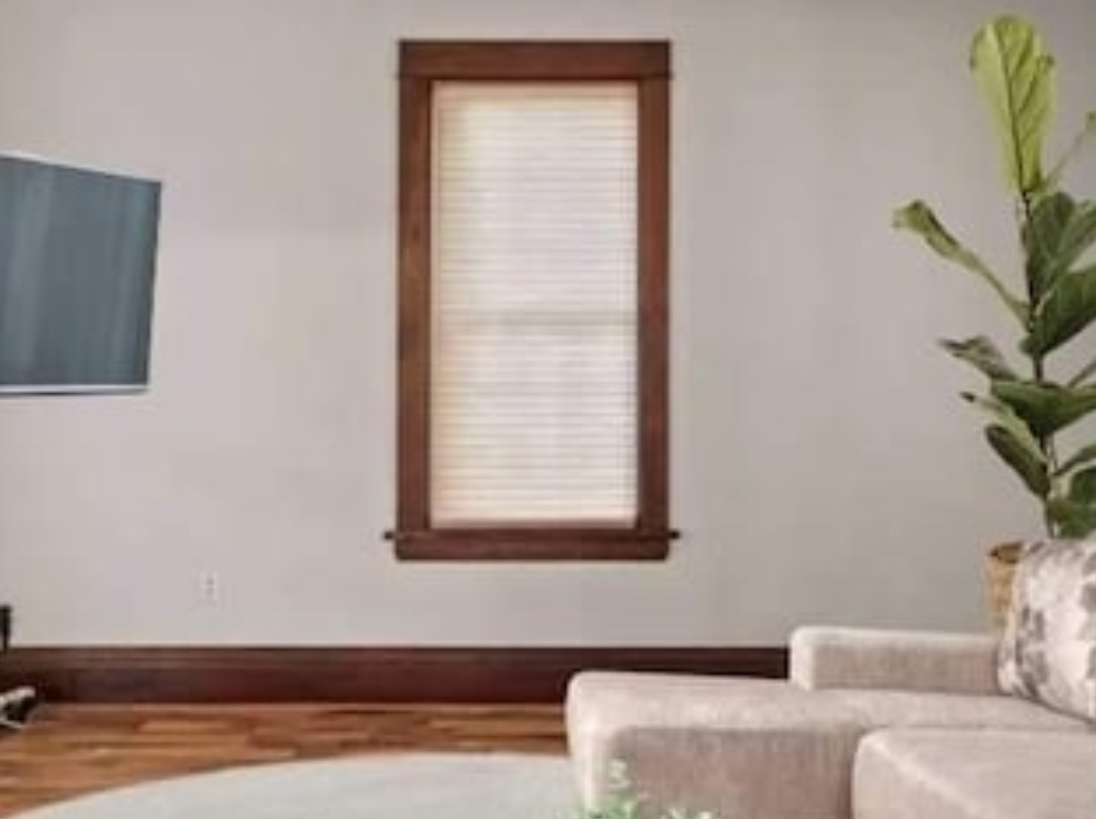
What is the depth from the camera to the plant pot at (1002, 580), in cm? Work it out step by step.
Edges: (1014, 541), (993, 629)
Physical span across the view ~ 24.9 cm
Span in pixels = sqrt((1014 - 993)**2 + (629 - 541)**2) = 90 px
Focal length ~ 1640 px
Depth = focal length * physical span / span in pixels = 1640 * 24.9 / 90 = 453.7 cm
